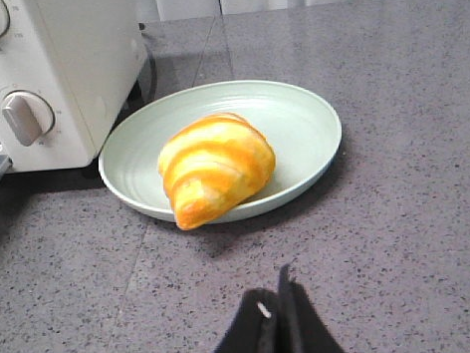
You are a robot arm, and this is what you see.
Q1. The bread width?
A. 7.7cm
B. 11.7cm
A1. A

Q2. Find the depth of the bread.
A. 31.5cm
B. 19.8cm
A2. A

